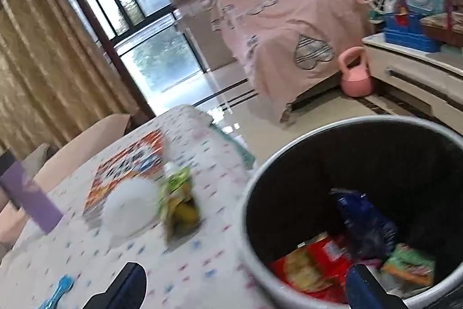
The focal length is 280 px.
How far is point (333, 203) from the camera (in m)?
0.30
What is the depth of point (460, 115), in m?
0.67
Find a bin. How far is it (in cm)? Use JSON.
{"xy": [367, 222], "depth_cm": 25.2}
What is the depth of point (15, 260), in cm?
46.1
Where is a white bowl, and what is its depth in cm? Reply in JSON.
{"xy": [130, 208], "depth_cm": 31.5}
